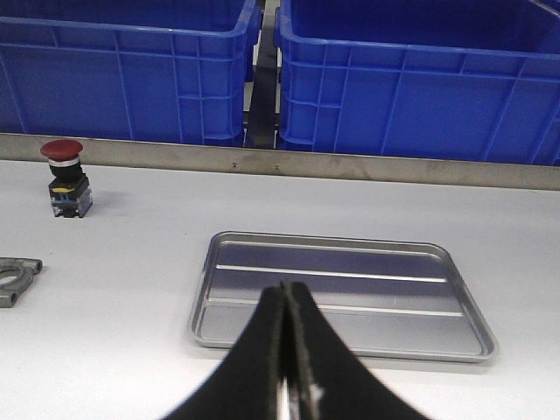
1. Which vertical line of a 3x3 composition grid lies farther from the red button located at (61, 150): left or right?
right
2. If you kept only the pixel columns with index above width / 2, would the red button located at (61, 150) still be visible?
no
